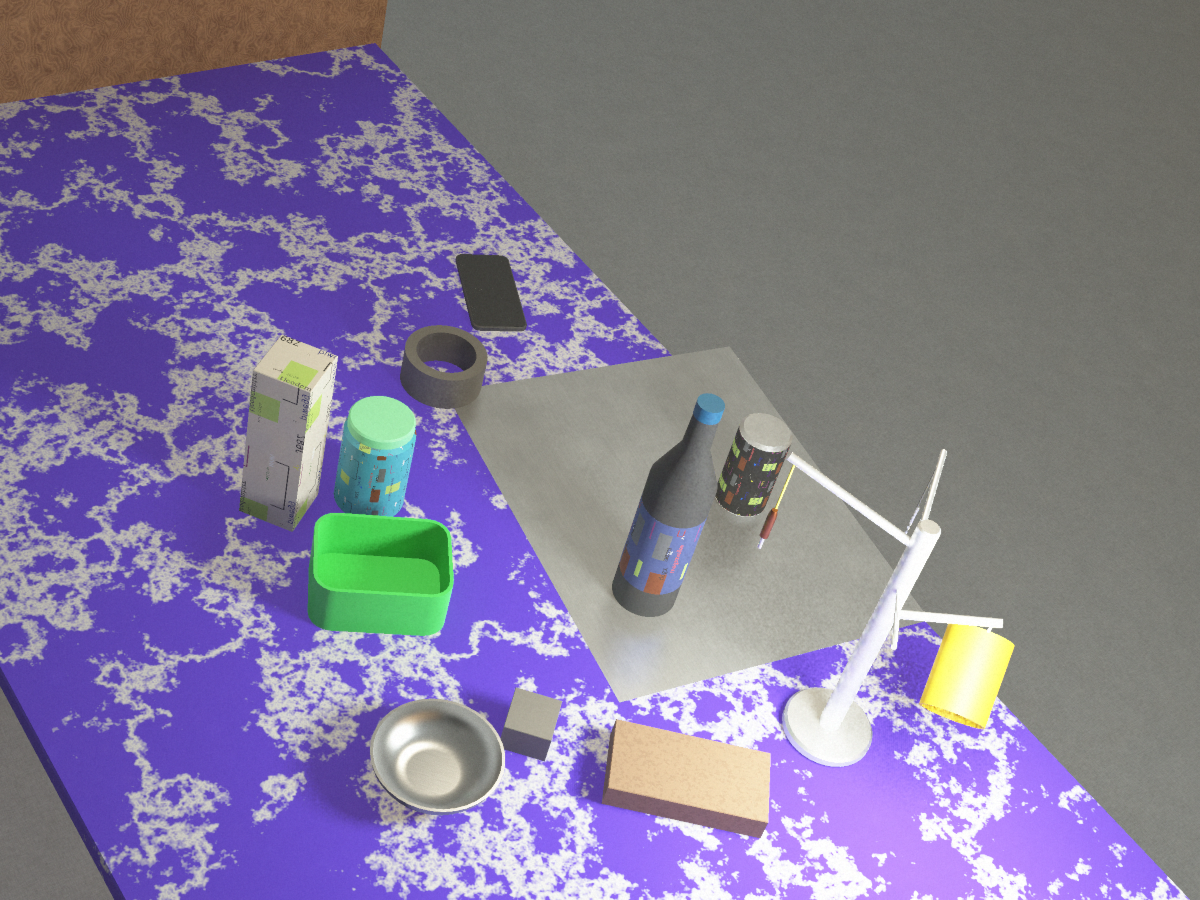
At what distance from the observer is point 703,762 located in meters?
1.718

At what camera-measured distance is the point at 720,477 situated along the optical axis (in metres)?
2.037

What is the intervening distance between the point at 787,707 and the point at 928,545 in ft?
1.016

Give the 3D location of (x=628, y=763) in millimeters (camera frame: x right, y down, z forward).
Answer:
(29, 322, 1697)

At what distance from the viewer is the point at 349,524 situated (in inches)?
71.67

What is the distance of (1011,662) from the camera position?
3155 millimetres

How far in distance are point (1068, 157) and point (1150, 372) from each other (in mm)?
916

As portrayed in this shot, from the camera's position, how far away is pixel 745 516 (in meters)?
2.036

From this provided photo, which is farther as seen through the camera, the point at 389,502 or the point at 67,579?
the point at 389,502

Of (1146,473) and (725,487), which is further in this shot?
(1146,473)

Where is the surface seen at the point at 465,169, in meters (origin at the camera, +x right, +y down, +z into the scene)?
(-0.199, -0.416, 2.447)

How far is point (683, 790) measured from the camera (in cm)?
168.7

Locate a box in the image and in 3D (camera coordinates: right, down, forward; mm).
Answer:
(687,779), at (90, 339, 1698)

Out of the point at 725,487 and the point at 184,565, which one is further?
the point at 725,487

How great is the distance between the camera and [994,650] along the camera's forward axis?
1.662 meters

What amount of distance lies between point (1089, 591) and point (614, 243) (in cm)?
132.9

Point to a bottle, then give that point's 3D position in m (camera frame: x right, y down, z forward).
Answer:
(670, 517), at (0.076, 0.073, 1.777)

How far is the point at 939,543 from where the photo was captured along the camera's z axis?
335.2 cm

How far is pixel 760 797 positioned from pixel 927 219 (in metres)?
2.774
